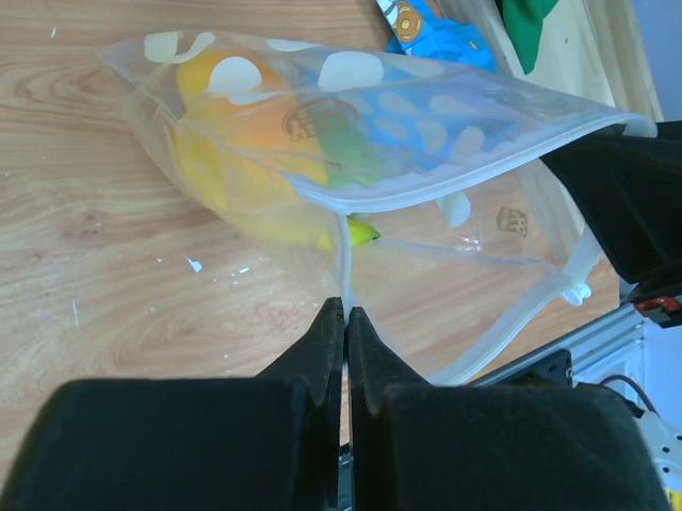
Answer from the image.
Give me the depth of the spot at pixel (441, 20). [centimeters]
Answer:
40.8 cm
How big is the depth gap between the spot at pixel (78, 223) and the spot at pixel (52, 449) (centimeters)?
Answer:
27.6 cm
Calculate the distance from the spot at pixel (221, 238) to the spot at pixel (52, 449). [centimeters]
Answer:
34.0 cm
